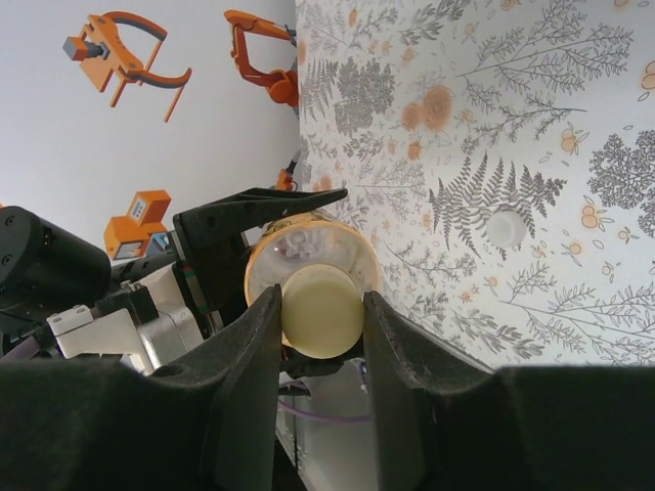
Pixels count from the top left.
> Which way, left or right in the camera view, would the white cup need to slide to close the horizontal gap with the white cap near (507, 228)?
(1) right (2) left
1
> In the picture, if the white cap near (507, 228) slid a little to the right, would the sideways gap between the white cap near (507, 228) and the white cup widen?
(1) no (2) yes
2
